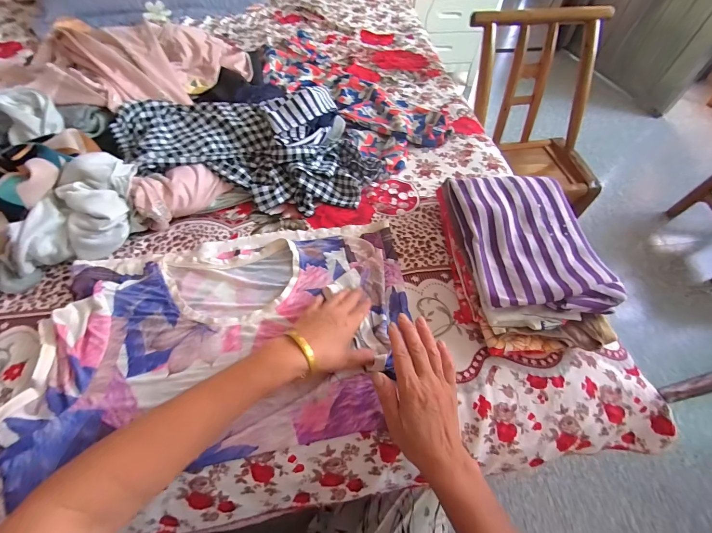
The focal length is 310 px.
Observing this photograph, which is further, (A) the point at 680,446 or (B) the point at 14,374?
(A) the point at 680,446

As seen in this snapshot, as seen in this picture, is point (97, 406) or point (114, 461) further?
point (97, 406)

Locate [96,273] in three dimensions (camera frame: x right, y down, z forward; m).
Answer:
(-0.383, 0.010, 0.461)

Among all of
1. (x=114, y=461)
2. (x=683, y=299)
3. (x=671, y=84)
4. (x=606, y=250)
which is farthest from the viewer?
(x=671, y=84)

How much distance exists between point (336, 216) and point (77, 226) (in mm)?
389

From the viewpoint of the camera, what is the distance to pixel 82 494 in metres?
0.229

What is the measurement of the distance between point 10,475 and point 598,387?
66.9 centimetres

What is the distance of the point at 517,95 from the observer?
3.003 ft

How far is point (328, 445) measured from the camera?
1.172ft

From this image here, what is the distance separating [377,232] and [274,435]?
0.324 m

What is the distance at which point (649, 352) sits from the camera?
929mm

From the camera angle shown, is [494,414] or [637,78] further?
[637,78]

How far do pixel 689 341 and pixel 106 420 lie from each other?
146.3 cm

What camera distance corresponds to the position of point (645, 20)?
4.875 ft

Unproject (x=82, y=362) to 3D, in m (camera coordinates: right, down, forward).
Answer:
(-0.339, 0.119, 0.388)

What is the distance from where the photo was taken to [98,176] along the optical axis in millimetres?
470

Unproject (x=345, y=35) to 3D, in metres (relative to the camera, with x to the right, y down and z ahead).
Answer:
(-0.033, -0.735, 0.995)

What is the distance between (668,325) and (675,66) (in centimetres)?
120.3

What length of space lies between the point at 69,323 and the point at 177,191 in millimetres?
239

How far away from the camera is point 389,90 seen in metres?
0.822

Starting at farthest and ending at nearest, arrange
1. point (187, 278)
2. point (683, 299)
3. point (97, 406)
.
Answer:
point (683, 299) → point (187, 278) → point (97, 406)

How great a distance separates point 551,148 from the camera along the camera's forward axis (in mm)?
1000

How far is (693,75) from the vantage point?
1.322 meters
